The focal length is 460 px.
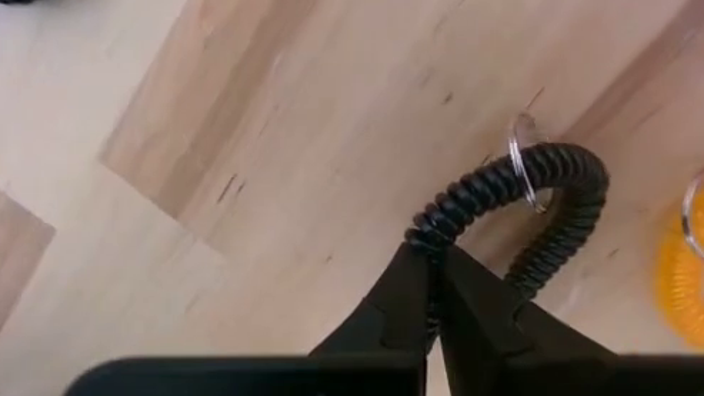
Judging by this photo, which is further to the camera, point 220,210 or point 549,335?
point 220,210

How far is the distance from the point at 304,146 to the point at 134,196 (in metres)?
0.055

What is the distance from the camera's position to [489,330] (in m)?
0.065

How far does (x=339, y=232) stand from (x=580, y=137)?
0.068 metres

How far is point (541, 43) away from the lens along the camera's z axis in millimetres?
105

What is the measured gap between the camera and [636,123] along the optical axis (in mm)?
105

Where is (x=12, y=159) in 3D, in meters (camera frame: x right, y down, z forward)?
(-0.101, -0.012, 0.145)

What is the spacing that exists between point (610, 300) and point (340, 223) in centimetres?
7.7

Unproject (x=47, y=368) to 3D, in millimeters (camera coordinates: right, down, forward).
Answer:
(-106, 59, 171)

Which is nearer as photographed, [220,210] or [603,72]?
[603,72]

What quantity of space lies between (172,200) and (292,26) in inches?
2.43

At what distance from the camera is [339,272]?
13.5cm

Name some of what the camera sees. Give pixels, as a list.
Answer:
- black spring keychain [523,205]

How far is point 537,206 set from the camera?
115 millimetres

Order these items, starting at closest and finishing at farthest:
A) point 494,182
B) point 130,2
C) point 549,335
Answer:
point 549,335 → point 494,182 → point 130,2

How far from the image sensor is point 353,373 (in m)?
0.035

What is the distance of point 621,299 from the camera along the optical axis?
120 mm

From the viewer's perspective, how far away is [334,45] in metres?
0.115
